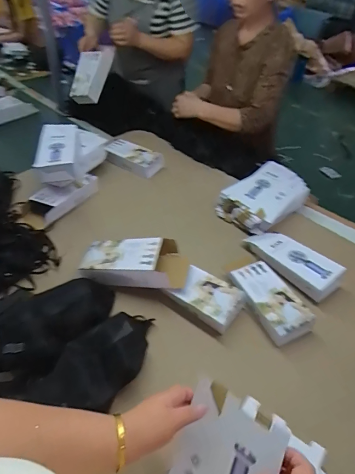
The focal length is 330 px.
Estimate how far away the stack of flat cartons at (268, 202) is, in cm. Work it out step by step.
Edge pixels: (225, 221), (296, 174)
True span ≈ 26.3 cm
Span in pixels = sqrt((296 - 225)^2 + (221 - 174)^2) = 85 px
Depth = focal length * true span / span in pixels = 330 * 26.3 / 85 = 102.1 cm
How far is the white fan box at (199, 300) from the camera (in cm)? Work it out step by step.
Edge pixels: (164, 290), (224, 333)
True span ≈ 17.0 cm
Span in pixels = sqrt((224 - 164)^2 + (333 - 290)^2) = 74 px
Depth = focal length * true span / span in pixels = 330 * 17.0 / 74 = 75.8 cm
